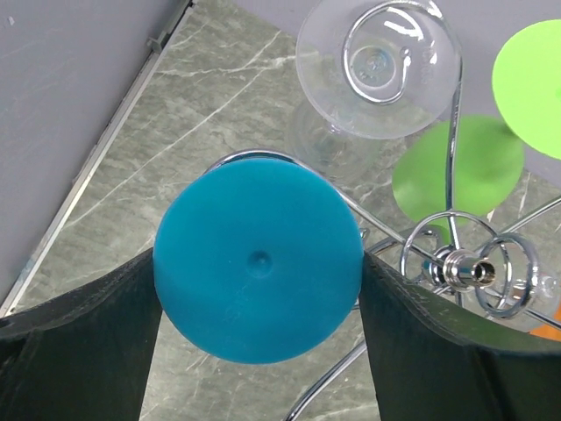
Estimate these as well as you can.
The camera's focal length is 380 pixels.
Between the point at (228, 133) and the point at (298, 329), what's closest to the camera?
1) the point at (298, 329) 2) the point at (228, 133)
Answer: 1)
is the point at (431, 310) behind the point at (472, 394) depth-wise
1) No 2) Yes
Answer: 2)
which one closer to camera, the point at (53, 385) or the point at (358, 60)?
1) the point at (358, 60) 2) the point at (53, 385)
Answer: 2)
